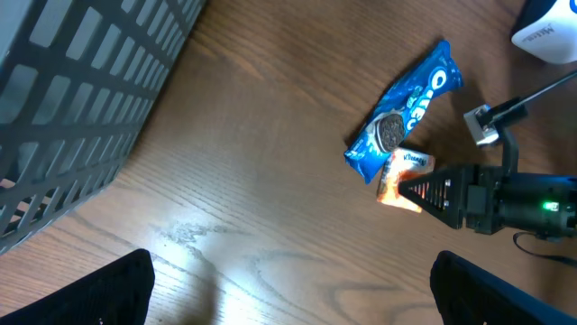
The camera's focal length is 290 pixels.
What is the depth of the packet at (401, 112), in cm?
35.2
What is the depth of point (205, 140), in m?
0.355
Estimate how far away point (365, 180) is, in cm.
36.9
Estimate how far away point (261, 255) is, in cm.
37.7
